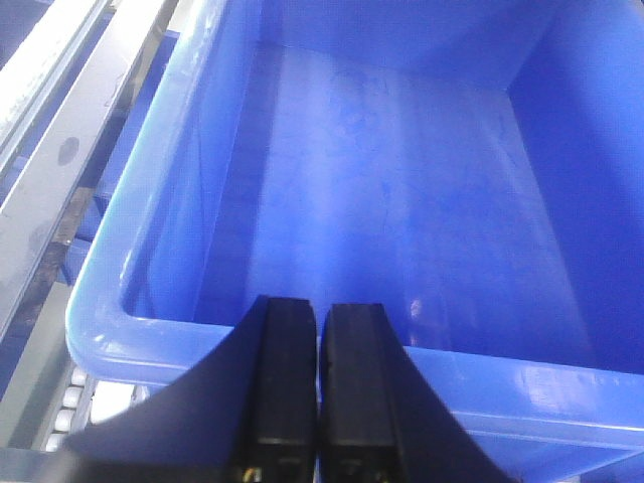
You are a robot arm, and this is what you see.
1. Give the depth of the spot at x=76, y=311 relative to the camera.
16.4 centimetres
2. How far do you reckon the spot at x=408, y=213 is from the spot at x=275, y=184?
12.2 centimetres
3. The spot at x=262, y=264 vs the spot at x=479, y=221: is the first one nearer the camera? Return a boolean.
true
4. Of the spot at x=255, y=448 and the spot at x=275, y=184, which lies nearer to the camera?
the spot at x=255, y=448
